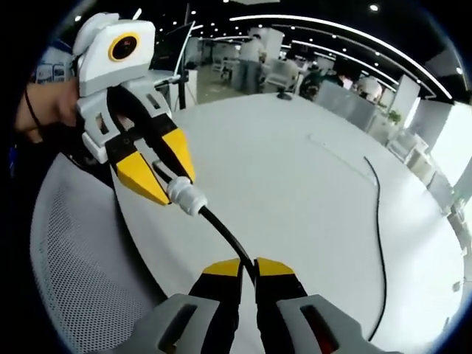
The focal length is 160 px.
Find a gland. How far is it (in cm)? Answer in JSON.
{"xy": [185, 196], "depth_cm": 10.5}
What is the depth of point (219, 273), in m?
0.078
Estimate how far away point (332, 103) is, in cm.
85.6
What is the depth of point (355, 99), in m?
0.745
